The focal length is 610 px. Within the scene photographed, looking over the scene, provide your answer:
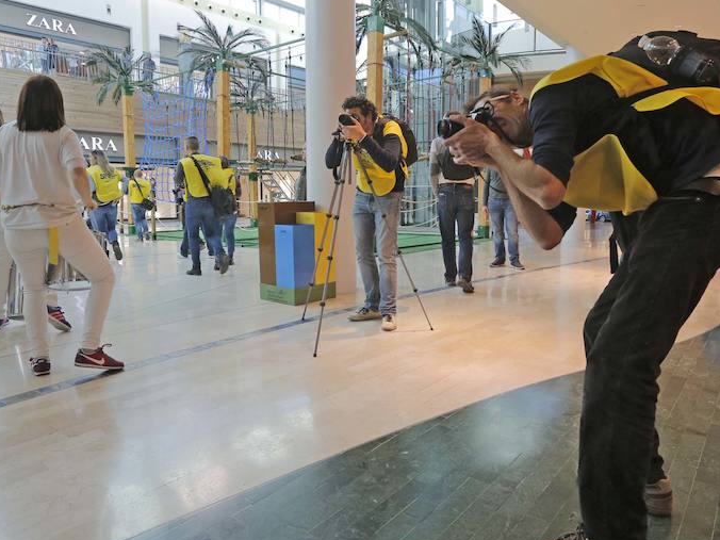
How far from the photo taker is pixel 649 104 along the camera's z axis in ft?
4.49

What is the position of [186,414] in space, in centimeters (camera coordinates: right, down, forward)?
(-76, 63, 264)

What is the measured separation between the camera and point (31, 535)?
5.65 ft

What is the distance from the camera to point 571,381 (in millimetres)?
3088

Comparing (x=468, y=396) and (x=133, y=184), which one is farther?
(x=133, y=184)

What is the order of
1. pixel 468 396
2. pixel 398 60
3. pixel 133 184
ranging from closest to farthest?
1. pixel 468 396
2. pixel 133 184
3. pixel 398 60

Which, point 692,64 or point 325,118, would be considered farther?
point 325,118

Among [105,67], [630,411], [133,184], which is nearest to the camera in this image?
[630,411]

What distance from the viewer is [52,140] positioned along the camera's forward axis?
307 centimetres

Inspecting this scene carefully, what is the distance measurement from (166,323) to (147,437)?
86.4 inches

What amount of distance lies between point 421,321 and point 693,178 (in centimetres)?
329

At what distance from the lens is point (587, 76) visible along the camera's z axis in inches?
55.2

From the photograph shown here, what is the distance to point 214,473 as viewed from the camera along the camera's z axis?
2091mm

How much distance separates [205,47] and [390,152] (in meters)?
18.4

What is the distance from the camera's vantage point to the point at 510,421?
2550 mm

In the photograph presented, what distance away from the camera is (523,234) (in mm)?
13307

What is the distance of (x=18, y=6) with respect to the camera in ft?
68.8

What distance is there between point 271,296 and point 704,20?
834 cm

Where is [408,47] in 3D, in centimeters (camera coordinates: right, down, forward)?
(121, -554, 1521)

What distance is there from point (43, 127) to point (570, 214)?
266cm

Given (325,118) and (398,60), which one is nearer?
(325,118)

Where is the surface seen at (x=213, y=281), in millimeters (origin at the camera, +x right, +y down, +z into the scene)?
(-1587, 130, 6575)

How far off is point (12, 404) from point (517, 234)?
6289 millimetres
